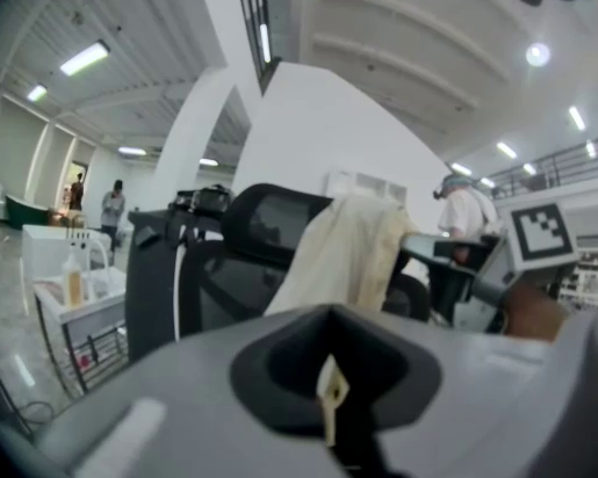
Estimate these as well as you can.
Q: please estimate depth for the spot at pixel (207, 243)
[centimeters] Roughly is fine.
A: 35cm
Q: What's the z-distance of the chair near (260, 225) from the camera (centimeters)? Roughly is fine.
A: 34cm
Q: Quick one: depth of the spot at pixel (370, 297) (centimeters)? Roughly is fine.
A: 26cm
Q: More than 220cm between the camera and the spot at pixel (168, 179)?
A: no
